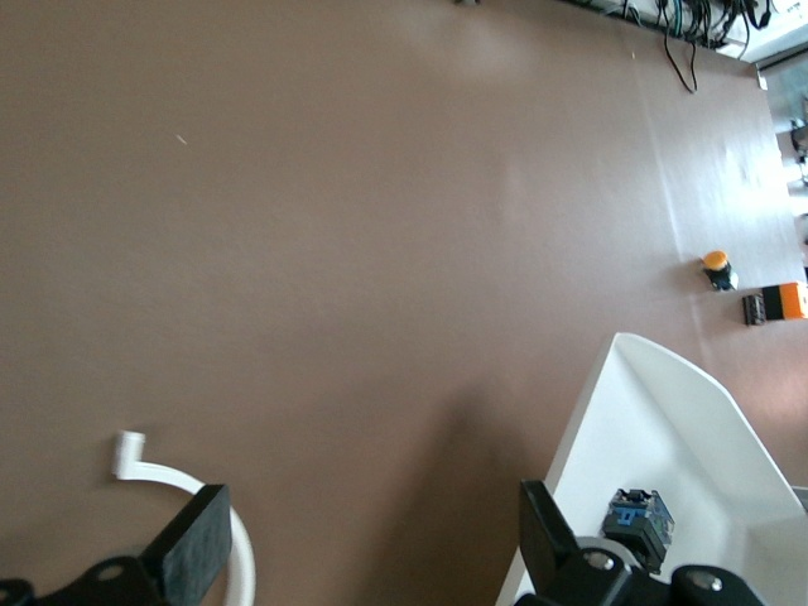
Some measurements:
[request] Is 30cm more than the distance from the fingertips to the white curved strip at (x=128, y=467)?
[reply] Yes.
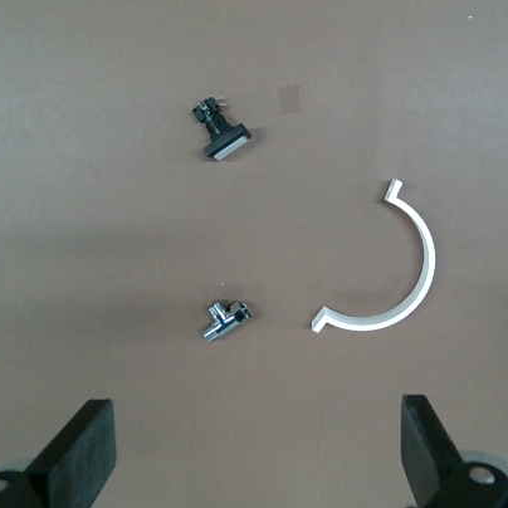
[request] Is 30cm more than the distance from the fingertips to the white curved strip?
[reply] No.
